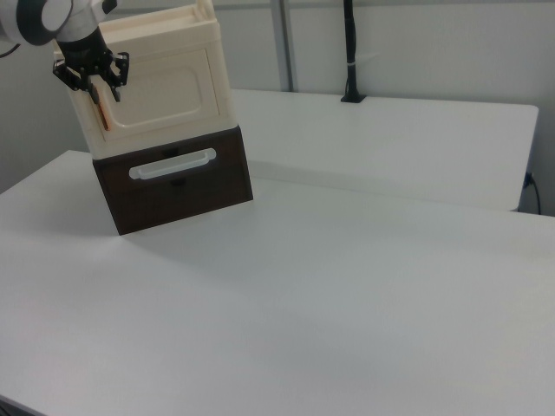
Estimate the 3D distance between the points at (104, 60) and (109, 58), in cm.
1.0
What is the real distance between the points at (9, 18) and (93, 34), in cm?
18.5
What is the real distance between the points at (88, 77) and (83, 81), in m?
0.013
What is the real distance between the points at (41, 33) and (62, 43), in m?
0.142
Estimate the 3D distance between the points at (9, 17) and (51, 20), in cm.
5.5
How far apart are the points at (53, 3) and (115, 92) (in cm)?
28.3
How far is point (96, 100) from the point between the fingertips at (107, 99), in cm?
2.3
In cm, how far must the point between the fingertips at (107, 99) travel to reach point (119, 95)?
3.0
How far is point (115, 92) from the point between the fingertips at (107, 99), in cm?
3.6
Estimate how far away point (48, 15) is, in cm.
74.4
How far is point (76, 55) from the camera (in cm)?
89.9
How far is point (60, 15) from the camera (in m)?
0.765
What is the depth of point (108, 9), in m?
0.891
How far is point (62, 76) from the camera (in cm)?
96.6
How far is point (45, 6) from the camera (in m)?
0.733
